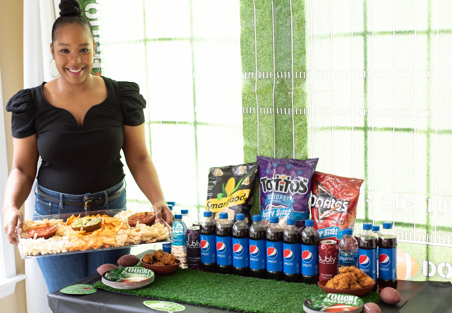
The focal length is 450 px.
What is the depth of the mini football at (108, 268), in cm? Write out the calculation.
Endpoints: (98, 273), (115, 265)
Physical span ≈ 6.9 cm
Span in pixels = √((115 − 98)² + (273 − 265)²) = 19 px
Distance = focal length × physical span ÷ span in pixels = 450 × 6.9 ÷ 19 = 163.4 cm
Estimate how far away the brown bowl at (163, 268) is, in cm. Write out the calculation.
Endpoints: (141, 263), (180, 263)
Physical span ≈ 14.3 cm
Span in pixels = 180 − 141 = 39 px
Distance = focal length × physical span ÷ span in pixels = 450 × 14.3 ÷ 39 = 165.0 cm
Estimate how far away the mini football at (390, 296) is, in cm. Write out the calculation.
Endpoints: (380, 295), (400, 295)
Physical span ≈ 6.1 cm
Span in pixels = 400 − 380 = 20 px
Distance = focal length × physical span ÷ span in pixels = 450 × 6.1 ÷ 20 = 137.2 cm
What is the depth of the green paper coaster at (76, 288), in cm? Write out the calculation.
Endpoints: (60, 289), (96, 289)
Physical span ≈ 12.5 cm
Span in pixels = 96 − 60 = 36 px
Distance = focal length × physical span ÷ span in pixels = 450 × 12.5 ÷ 36 = 156.2 cm
